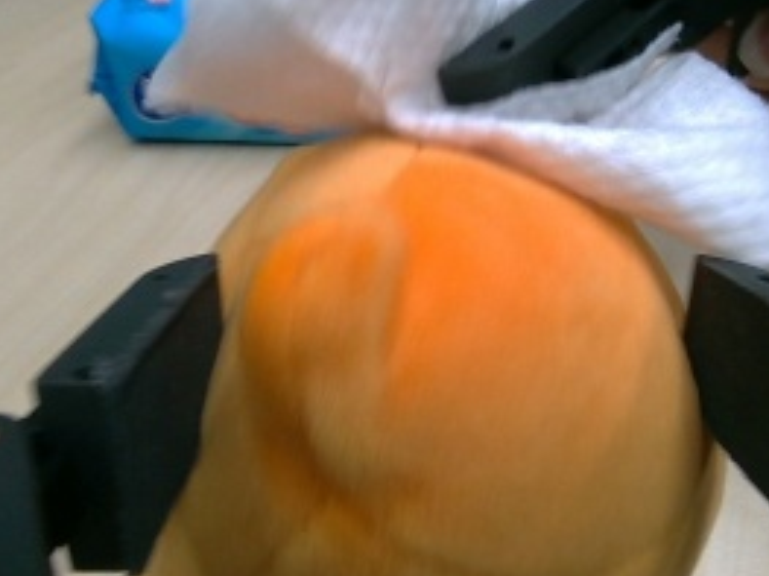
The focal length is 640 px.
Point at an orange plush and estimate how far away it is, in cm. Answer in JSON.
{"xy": [460, 451], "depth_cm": 7.3}
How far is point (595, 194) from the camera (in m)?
0.107
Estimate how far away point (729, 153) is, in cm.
10.7
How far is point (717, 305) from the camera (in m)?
0.085
